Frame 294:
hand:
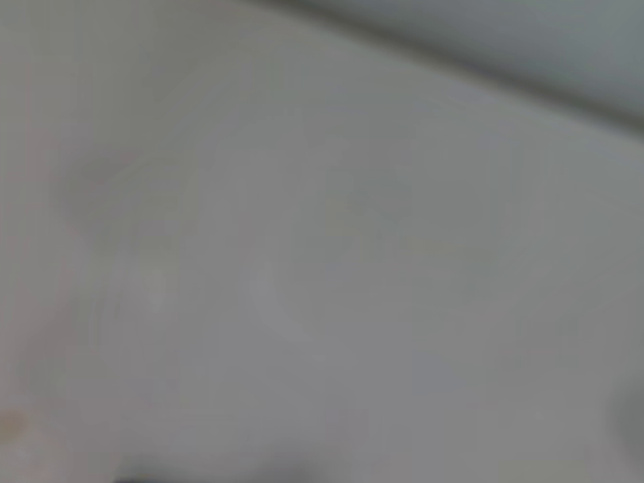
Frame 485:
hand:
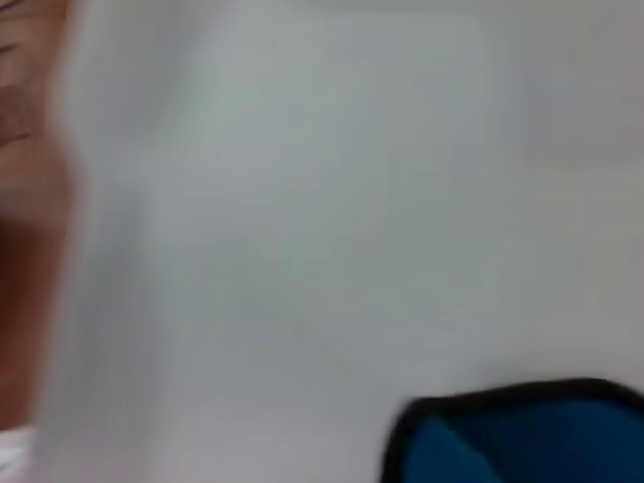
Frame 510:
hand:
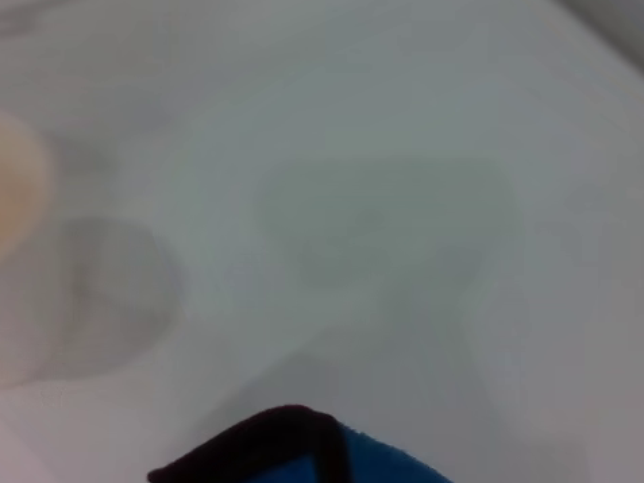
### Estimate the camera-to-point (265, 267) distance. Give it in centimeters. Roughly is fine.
34 centimeters

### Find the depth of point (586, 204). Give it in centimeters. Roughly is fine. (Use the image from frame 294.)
47 centimeters

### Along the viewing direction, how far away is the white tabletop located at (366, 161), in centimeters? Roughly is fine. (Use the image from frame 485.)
33 centimeters

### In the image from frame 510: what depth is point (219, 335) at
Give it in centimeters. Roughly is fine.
32 centimeters

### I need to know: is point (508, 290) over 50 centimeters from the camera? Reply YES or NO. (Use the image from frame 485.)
NO

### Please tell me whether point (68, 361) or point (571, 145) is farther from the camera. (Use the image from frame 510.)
point (571, 145)

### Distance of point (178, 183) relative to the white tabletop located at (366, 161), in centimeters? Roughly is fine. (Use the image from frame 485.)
8 centimeters

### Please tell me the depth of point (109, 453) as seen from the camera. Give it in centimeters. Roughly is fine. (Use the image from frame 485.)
31 centimeters

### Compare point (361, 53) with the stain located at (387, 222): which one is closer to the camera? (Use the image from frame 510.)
the stain located at (387, 222)

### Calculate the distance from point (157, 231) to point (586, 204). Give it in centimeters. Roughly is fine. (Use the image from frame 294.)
24 centimeters

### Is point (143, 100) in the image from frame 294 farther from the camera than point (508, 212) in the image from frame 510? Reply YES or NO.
YES

